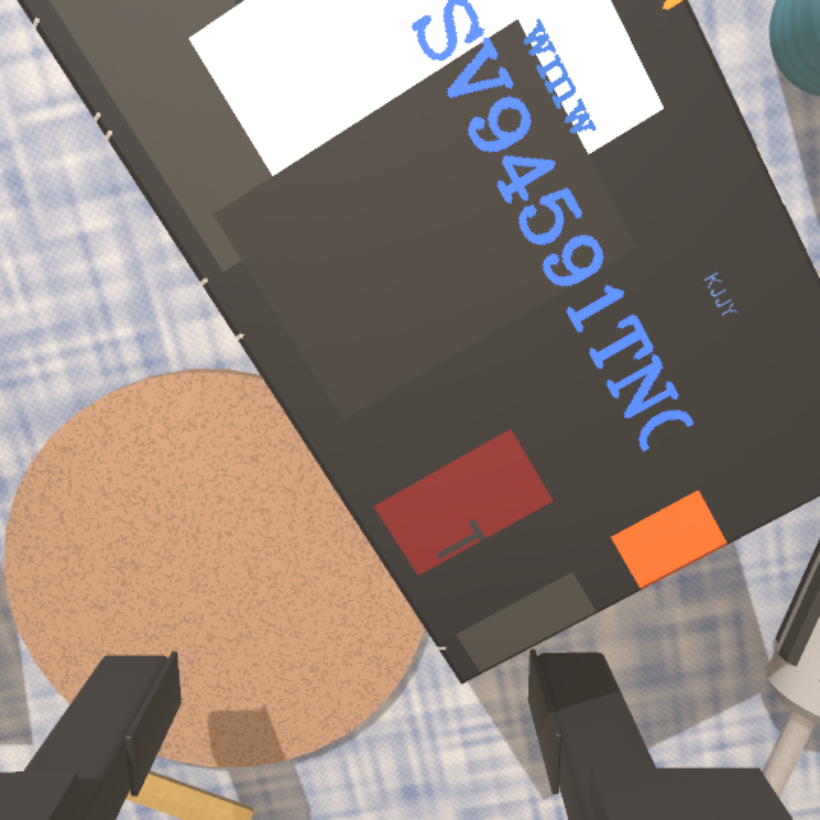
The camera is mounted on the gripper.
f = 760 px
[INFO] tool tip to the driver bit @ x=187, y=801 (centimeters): 7.3
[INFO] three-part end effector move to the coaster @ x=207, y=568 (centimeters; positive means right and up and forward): -3.5, 0.7, 3.1
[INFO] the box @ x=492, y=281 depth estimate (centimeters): 8.4
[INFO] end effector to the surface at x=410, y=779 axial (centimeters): 3.4
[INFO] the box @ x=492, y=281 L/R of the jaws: right
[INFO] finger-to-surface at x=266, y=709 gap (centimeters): 4.8
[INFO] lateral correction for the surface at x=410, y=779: right
